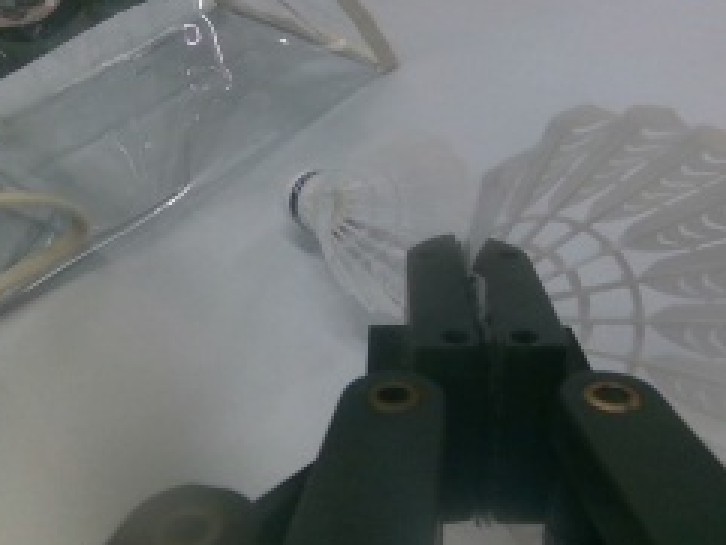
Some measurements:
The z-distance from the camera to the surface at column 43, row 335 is 280 mm.
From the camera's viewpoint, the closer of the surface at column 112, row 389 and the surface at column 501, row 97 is the surface at column 112, row 389.
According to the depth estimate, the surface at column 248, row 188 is 314 mm from the camera.
